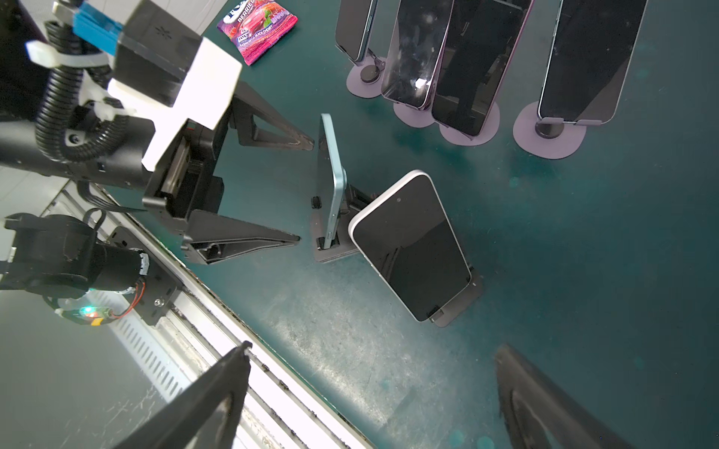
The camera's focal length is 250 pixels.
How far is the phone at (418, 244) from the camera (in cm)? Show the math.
Actual span ≈ 7.1 cm
Endpoints: (380, 276), (448, 221)
Span in pixels = √((448 − 380)² + (276 − 221)²) = 87 px
Distance = focal length × actual span / span in pixels = 250 × 7.1 / 87 = 20.4 cm
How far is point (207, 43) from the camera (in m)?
0.132
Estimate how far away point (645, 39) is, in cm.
34.7
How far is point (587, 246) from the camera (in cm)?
28.9
